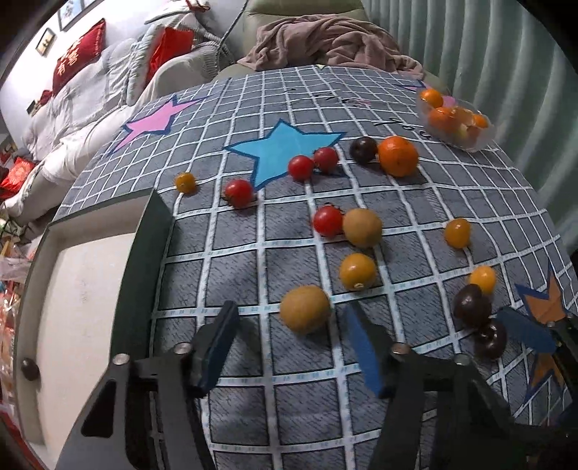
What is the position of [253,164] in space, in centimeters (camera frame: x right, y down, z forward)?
(-3.6, -7.9, 20.0)

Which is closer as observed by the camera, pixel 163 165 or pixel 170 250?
pixel 170 250

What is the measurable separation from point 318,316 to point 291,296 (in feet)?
0.056

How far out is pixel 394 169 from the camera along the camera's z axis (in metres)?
0.170

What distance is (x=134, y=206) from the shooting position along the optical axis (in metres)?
0.154

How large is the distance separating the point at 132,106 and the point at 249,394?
1194mm

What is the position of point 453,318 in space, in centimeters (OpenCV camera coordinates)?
(10.6, 4.6, 11.2)

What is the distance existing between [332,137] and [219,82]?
0.387m

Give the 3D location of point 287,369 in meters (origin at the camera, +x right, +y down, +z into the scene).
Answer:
(-0.002, 0.066, 0.108)

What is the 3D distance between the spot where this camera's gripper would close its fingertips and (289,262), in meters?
0.028

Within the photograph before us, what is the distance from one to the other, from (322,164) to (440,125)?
0.582ft

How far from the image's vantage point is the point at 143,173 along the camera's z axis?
219 mm

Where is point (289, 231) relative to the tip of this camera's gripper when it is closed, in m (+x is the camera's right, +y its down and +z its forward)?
(-0.001, -0.046, 0.024)

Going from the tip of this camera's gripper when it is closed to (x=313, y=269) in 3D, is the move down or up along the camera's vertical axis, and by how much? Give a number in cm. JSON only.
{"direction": "up", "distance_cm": 2.1}

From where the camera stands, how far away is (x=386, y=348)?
0.245 feet

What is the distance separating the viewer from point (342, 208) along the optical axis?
16.3cm

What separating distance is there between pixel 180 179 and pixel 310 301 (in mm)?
157

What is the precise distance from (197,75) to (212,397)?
36.88 inches

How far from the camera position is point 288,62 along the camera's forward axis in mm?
625

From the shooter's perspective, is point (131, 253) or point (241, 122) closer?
point (131, 253)

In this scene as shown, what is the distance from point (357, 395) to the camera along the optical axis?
0.317 feet

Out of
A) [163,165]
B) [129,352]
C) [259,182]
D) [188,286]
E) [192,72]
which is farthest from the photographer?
[192,72]

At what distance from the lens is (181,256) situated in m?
0.150

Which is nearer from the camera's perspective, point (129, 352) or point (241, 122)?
point (129, 352)

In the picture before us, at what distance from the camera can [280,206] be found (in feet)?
0.550

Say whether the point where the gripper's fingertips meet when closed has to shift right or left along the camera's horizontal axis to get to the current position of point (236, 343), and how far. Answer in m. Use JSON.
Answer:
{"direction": "left", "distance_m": 0.031}

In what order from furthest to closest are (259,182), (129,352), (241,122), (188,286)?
(241,122) → (259,182) → (188,286) → (129,352)
